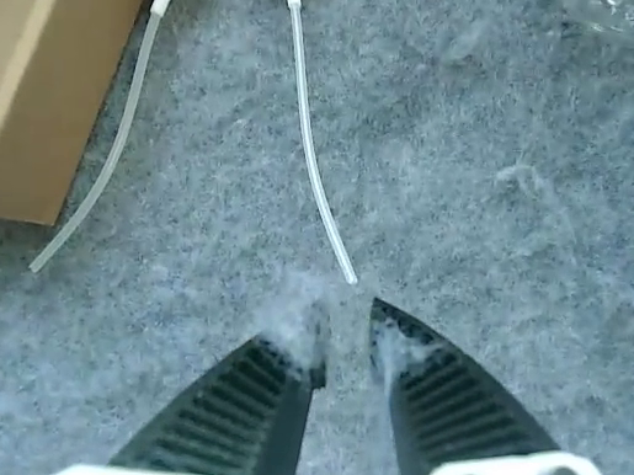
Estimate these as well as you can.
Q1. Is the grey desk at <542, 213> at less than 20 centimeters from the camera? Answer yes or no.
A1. Yes

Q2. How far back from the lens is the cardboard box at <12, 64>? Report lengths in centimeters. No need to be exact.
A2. 15 centimeters

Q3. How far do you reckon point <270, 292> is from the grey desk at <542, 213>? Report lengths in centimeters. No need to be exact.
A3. 9 centimeters

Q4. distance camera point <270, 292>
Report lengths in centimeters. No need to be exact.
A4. 18 centimeters

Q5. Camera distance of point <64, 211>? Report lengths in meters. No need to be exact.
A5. 0.19 meters

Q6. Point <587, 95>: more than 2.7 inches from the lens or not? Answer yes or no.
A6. Yes

